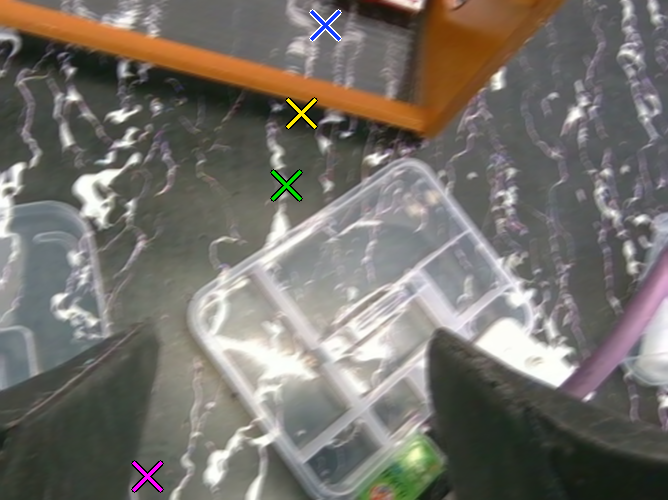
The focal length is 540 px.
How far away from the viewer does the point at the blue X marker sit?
44.4cm.

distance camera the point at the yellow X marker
41.4cm.

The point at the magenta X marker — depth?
30.7cm.

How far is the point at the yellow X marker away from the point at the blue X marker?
8.6cm.

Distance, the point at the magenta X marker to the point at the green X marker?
21.4cm.

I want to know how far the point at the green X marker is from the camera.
39.1cm.

